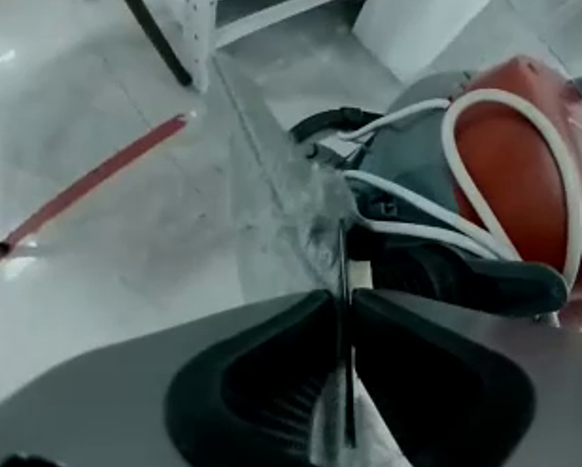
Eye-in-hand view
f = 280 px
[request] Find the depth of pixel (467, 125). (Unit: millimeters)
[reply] 119
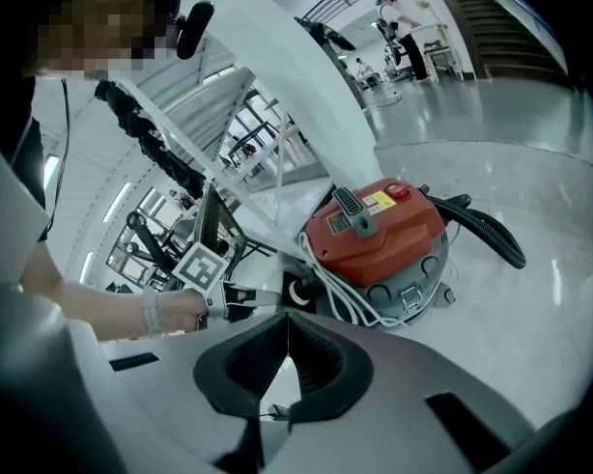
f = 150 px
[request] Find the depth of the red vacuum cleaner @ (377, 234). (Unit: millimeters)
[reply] 221
